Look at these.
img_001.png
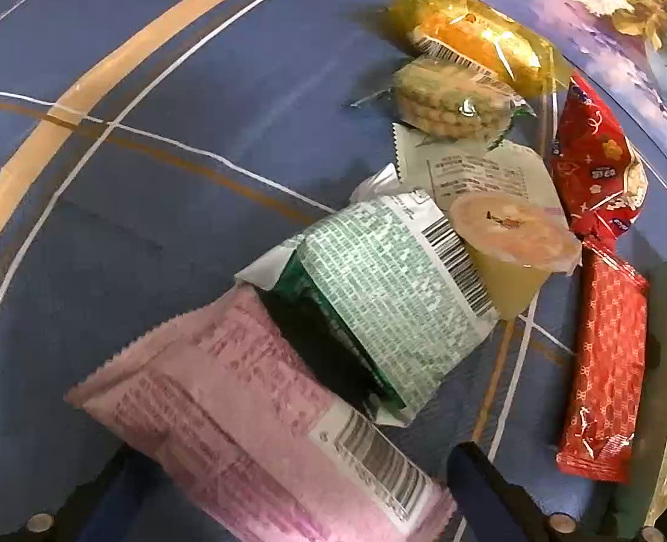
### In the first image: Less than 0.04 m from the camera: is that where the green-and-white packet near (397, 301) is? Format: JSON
{"answer": false}

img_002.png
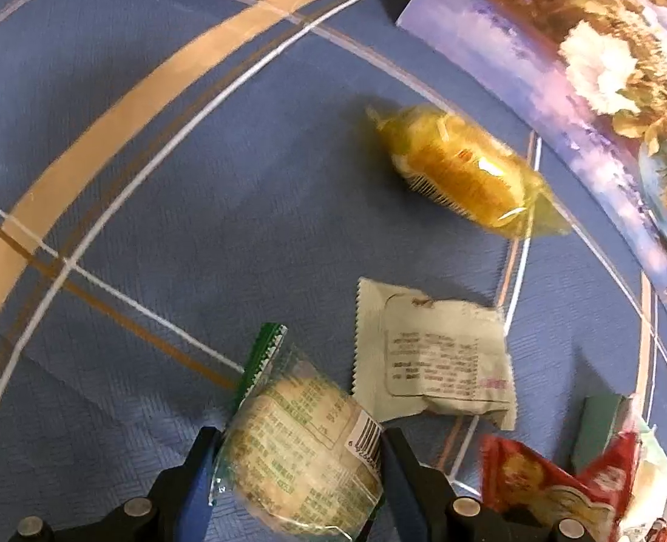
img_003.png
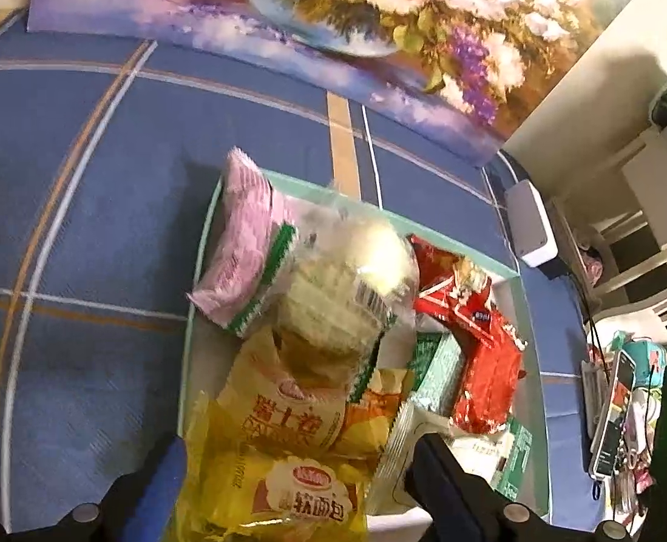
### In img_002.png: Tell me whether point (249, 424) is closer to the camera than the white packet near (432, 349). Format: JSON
{"answer": true}

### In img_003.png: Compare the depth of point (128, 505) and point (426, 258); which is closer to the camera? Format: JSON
{"answer": "point (128, 505)"}

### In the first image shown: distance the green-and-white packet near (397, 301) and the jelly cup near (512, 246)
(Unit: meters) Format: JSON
{"answer_m": 0.044}

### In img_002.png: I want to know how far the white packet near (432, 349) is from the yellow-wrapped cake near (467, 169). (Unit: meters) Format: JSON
{"answer_m": 0.086}

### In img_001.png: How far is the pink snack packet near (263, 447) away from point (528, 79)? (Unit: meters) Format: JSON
{"answer_m": 0.217}

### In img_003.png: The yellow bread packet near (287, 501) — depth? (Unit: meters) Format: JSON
{"answer_m": 0.122}

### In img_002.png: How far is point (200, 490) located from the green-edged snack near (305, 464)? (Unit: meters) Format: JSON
{"answer_m": 0.030}

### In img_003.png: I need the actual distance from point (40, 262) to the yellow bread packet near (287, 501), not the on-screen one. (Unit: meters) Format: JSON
{"answer_m": 0.182}

